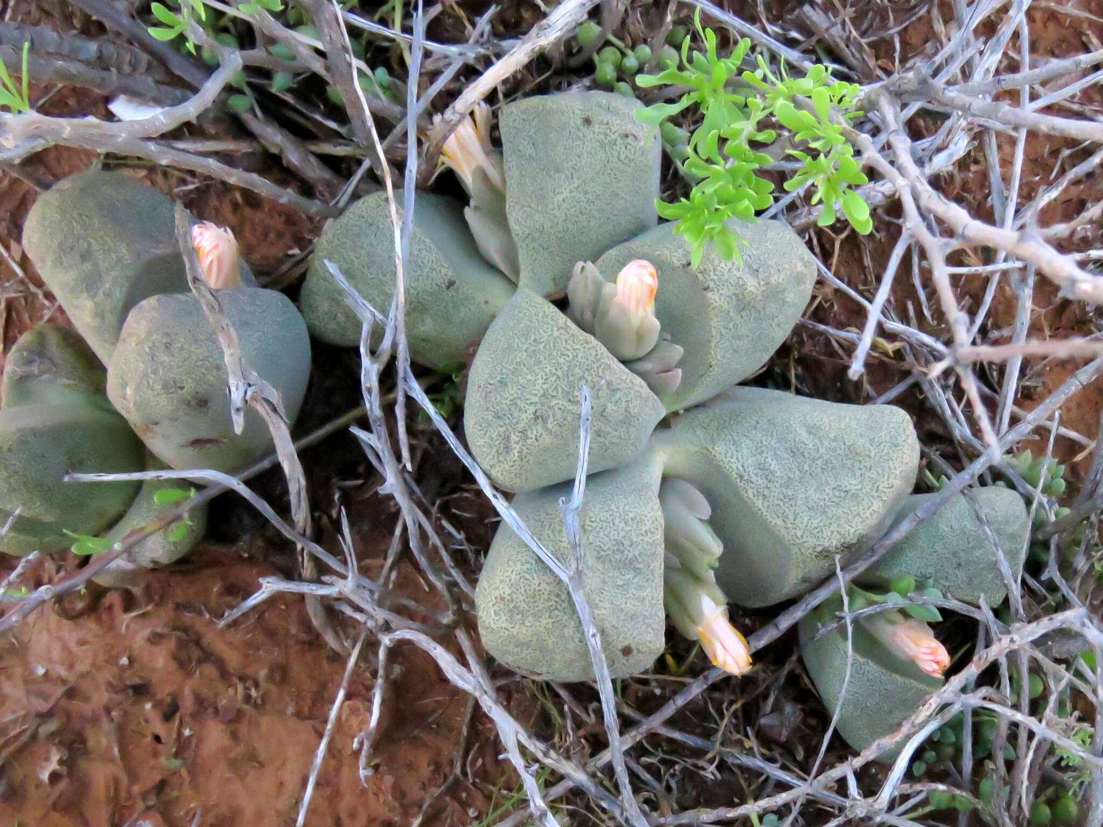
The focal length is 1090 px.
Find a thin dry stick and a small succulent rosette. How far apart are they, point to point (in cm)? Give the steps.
Thin dry stick: at (268, 412), depth ≈ 19.4 cm
Small succulent rosette: at (641, 370), depth ≈ 20.4 cm
Offset in the image plane ≈ 6.8 cm
Depth offset = 20.4 − 19.4 = 1.0 cm
Straight-line distance = √(offset in the image plane² + depth offset²) = √(6.8² + 1.0²) = 6.9 cm
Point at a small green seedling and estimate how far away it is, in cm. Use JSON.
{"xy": [750, 131], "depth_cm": 18.1}
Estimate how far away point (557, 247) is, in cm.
21.5
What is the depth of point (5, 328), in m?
0.253
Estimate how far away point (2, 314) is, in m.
0.253
